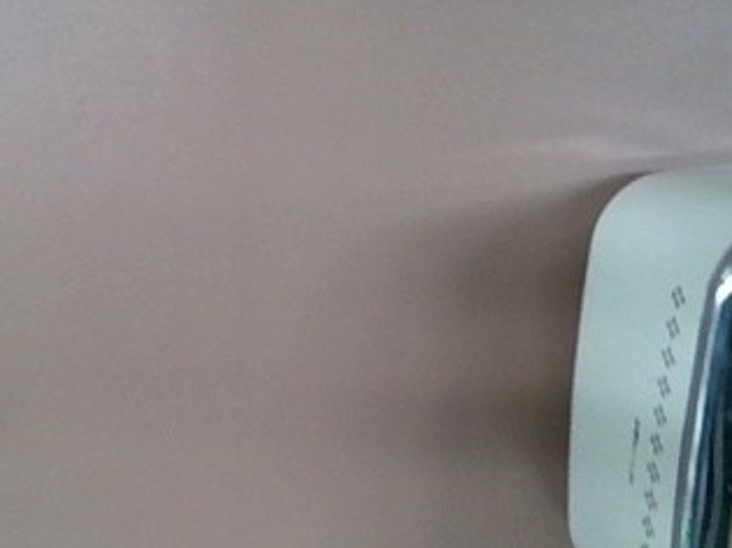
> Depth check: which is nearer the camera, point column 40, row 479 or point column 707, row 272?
It looks like point column 707, row 272 is nearer.
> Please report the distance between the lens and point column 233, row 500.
The camera is 54.7 cm from point column 233, row 500.
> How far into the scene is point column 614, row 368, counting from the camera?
I'd say 47.3 cm.
